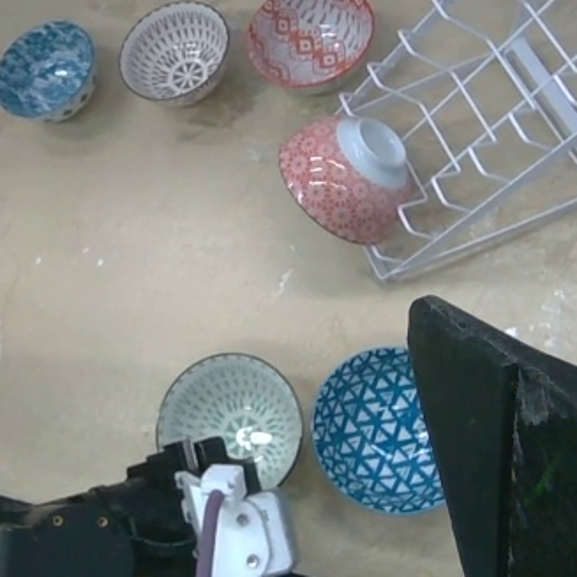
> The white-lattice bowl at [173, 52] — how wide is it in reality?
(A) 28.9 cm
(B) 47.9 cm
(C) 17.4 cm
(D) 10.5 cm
D
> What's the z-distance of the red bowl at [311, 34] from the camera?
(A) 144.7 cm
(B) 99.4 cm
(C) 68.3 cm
C
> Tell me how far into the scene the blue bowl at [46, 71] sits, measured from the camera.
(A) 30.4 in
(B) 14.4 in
A
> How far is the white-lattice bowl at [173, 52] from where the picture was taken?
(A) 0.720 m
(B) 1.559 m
A
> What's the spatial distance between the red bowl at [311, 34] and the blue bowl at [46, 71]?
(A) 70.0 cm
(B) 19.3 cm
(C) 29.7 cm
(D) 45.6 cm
C
